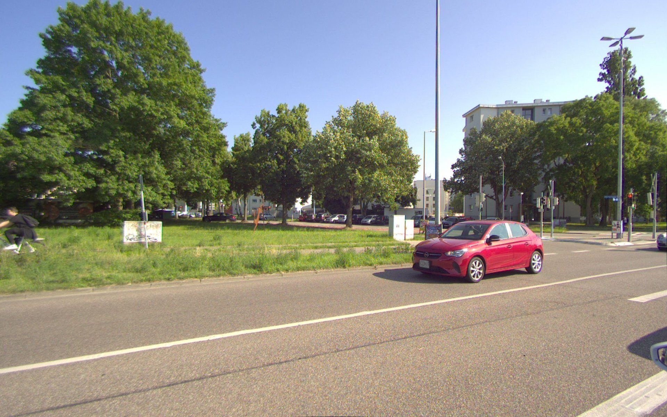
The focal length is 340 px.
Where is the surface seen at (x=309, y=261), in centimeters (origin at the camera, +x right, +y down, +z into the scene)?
(-77, 141, 998)

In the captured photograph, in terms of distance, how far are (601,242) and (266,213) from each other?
6336 cm

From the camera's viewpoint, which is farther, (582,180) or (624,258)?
(582,180)

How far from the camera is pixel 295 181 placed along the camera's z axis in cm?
3827

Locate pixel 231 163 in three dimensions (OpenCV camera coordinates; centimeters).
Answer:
(-1349, -592, 4432)

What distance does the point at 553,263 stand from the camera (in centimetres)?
1072

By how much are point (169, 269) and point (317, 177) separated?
81.2 feet

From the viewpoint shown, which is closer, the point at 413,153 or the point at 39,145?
the point at 39,145

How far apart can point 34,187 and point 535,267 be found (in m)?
38.4

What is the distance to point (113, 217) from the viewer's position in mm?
32771

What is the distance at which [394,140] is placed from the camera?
3018cm

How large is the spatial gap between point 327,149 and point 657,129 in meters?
41.9

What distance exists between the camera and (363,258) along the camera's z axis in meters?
10.6

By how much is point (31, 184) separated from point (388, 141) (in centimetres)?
3182

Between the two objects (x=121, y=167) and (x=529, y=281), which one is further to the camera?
(x=121, y=167)

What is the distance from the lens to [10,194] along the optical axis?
30582 millimetres

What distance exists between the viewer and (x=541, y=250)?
960 cm

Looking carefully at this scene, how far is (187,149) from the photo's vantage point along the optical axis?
3488 cm

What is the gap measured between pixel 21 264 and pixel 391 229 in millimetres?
18758

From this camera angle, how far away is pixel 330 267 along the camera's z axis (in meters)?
9.59

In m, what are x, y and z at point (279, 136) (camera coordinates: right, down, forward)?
(-6.08, -7.73, 36.88)

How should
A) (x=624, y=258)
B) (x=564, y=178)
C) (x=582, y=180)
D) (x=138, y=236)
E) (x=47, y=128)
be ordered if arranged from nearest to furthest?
(x=624, y=258) < (x=138, y=236) < (x=47, y=128) < (x=582, y=180) < (x=564, y=178)

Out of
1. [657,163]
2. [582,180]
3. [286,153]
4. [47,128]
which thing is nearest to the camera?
[47,128]
